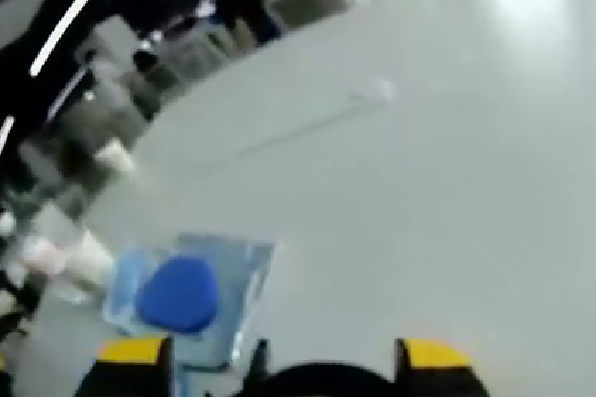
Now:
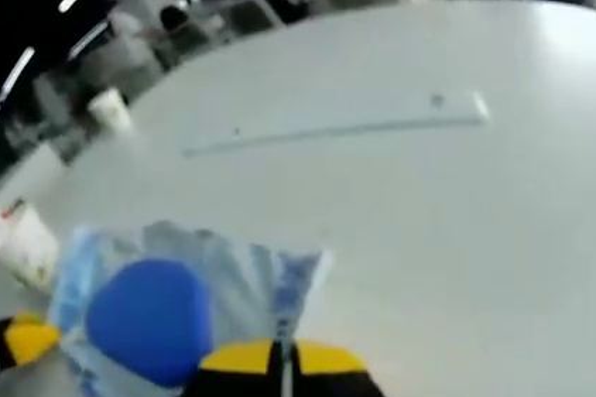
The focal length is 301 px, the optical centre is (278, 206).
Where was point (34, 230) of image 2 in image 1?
[95, 246]
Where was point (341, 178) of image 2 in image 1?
[296, 164]
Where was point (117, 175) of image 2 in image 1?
[138, 205]
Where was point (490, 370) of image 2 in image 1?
[393, 241]
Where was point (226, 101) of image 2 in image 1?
[211, 131]
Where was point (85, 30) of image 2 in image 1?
[57, 90]
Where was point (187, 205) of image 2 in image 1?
[200, 208]
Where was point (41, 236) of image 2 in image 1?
[98, 250]
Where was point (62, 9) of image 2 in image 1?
[33, 73]
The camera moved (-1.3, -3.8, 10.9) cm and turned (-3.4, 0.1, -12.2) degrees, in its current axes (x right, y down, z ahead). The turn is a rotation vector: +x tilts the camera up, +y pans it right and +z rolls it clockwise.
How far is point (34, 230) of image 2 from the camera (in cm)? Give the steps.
Same point in image 1: (95, 246)
Lens distortion: too large to triangulate
Depth ≈ 19.1 cm
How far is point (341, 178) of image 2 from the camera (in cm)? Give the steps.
Same point in image 1: (296, 164)
Lens distortion: small
Corrected for the turn = (296, 164) rotated by (3.4, -0.1, 12.2) degrees = (306, 151)
Disparity in x = 306 − 341 = -35 px
Pixels from centre = 306 − 278 = 28 px
Depth = (focal length × move right − pixels from centre × move ahead) / disparity = (301 × (-1.3) − 28 × 10.9) / (-35) = (-391.3 − 305.2) / (-35) = -696.5 / (-35) = 19.9 cm
